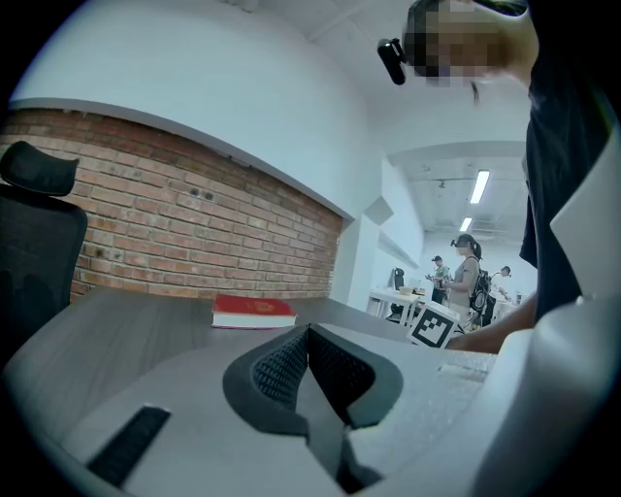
Input: Depth to the point at 336,208, please. Report lengths in inches. Reply in plain English.
Output: I'd say 43.8 inches.
Input: depth of the point at 286,136
Report lengths in inches. Reply in plain English.
Output: It's 28.5 inches away.
Input: distance from camera to the point at 420,223? Report lengths in inches. Reply in plain English.
Output: Somewhere near 162.1 inches.
Input: Quick one: depth of the point at 263,153? Report lengths in inches. Reply in plain English.
Output: The depth is 25.6 inches.
Input: Measure how much further back the point at 336,142 is relative to the point at 245,340. Report lengths in inches. Reply in plain English.
Output: It's 26.3 inches farther away.
Input: What's the straight distance from the point at 245,340 over to the point at 420,223? Report lengths in inches. Reply in plain English.
Output: Close to 214.2 inches.
